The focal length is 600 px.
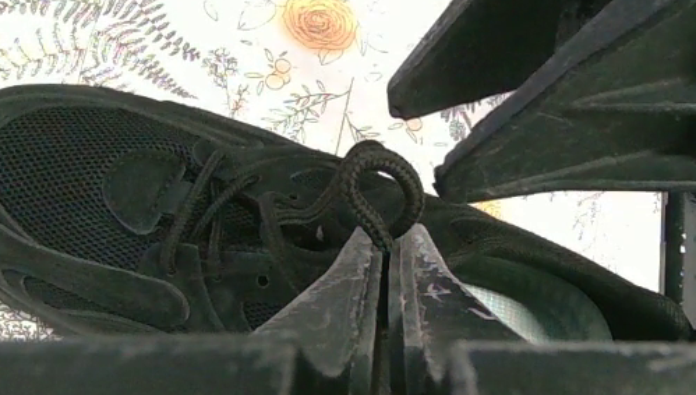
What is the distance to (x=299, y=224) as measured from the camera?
201 millimetres

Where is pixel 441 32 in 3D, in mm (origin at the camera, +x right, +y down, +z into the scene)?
(26, -45, 159)

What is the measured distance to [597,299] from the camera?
0.736 ft

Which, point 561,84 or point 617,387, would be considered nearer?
point 617,387

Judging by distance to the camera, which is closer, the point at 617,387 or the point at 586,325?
the point at 617,387

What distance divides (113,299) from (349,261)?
0.121m

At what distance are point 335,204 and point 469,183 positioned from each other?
7.0cm

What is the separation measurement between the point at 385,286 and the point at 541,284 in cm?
14.1

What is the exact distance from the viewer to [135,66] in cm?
29.0

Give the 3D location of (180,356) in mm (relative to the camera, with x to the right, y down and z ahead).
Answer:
(-9, 9, 34)

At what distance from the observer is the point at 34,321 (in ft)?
0.805

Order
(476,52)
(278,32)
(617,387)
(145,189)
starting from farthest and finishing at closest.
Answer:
(278,32) > (145,189) > (476,52) > (617,387)

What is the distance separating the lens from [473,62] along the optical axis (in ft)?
0.545

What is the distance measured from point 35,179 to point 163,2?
0.456 ft

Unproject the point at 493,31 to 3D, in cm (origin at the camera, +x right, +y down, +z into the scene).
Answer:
(4.0, -4.6, 16.1)

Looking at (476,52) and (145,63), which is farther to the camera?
(145,63)

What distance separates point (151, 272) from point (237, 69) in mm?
138

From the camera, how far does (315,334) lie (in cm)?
7.9

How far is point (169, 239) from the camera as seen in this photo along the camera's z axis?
194 mm

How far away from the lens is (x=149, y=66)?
292 millimetres

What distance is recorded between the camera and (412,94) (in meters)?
0.169

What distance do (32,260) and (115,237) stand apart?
0.090 ft

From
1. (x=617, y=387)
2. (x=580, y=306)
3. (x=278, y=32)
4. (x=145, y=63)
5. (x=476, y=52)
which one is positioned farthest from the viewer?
(x=278, y=32)
